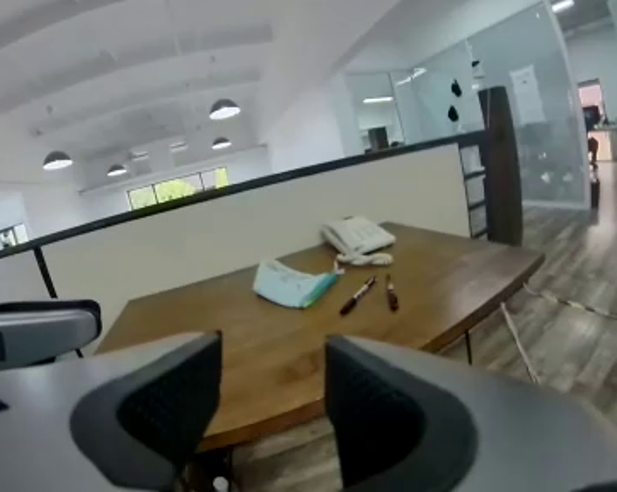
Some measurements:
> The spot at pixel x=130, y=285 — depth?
0.735 m from the camera.
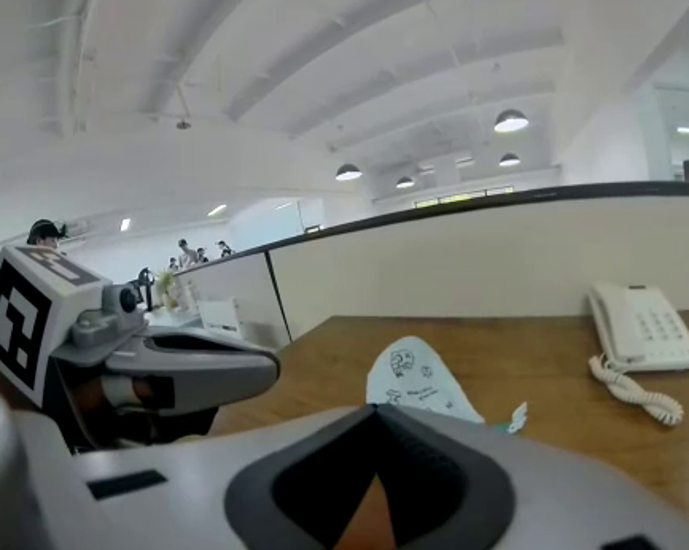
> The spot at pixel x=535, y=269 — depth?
0.417 m from the camera.
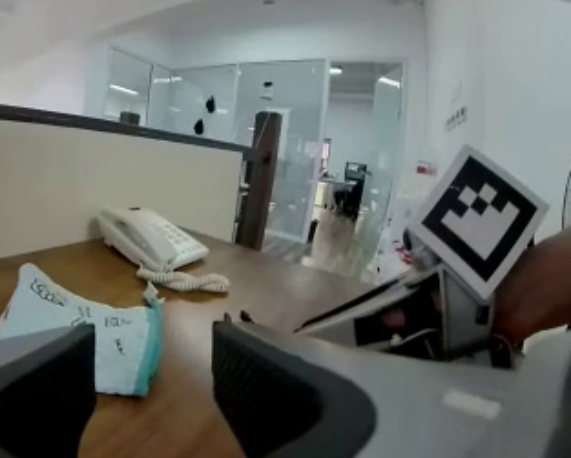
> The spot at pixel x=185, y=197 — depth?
0.848 m from the camera.
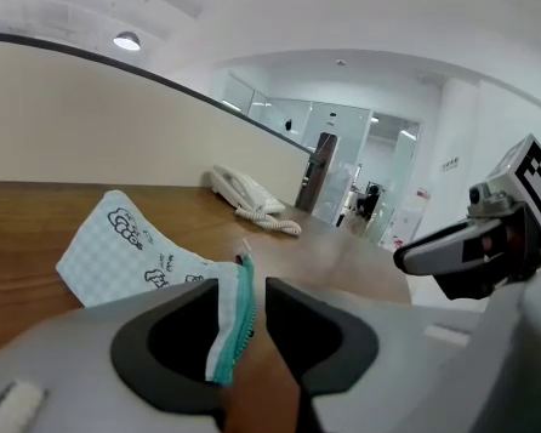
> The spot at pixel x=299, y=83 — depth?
3.440 m from the camera.
